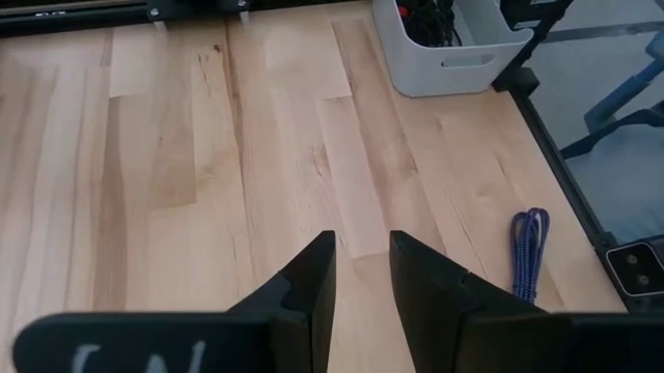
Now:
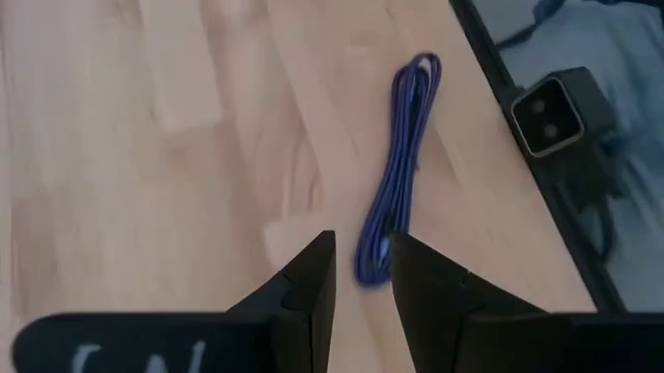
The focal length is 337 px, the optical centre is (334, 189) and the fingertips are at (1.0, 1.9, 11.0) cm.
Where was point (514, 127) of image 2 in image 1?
[607, 268]
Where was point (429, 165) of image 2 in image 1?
[542, 294]
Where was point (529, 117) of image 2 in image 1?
[623, 265]
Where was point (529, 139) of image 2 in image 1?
[623, 281]
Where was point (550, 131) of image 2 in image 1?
[642, 280]
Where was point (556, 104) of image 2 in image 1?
[650, 263]
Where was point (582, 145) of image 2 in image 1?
out of view
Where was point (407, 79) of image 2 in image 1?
[525, 228]
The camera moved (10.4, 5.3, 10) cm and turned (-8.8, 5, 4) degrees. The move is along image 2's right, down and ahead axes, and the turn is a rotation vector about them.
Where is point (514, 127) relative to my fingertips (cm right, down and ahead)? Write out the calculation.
Match in image 1: (607, 268)
Lens distortion: small
Corrected for the turn = (607, 268) rotated by (8.8, -5, -4) degrees = (560, 195)
Shift in y = 195 − 127 = 68 px
Pixels from centre = 195 − 189 = 6 px
Depth = (focal length × move down − pixels from centre × move ahead) ÷ shift = (337 × 5.3 − 6 × 10) ÷ 68 = (1786.1 − 60) ÷ 68 = 1726.1 ÷ 68 = 25.4 cm
Right of the camera = (x − centre x) × depth ÷ focal length = (514 − 334) × 25.4 ÷ 337 = 13.6 cm
Down from the camera = (y − centre y) × depth ÷ focal length = (127 − 189) × 25.4 ÷ 337 = -4.7 cm
From the fingertips = (right, down, depth) − fingertips = (13.6, -4.7, 25.4) − (1.0, 1.9, 11.0) = (12.6, -6.6, 14.4) cm
Between the fingers? no
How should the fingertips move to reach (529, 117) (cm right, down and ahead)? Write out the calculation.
Match in image 1: (623, 265)
Lens distortion: small
Corrected for the turn = (623, 265) rotated by (8.8, -5, -4) degrees = (574, 191)
Shift in y = 191 − 117 = 74 px
Pixels from centre = 191 − 189 = 2 px
Depth = (focal length × move down − pixels from centre × move ahead) ÷ shift = (337 × 5.3 − 2 × 10) ÷ 74 = (1786.1 − 20) ÷ 74 = 1766.1 ÷ 74 = 23.9 cm
Right of the camera ≈ 14.0 cm
Down from the camera ≈ -5.2 cm
From the fingertips = (right, down, depth) − fingertips = (14.0, -5.2, 23.9) − (1.0, 1.9, 11.0) = (13.0, -7.1, 12.9) cm
Between the fingers? no
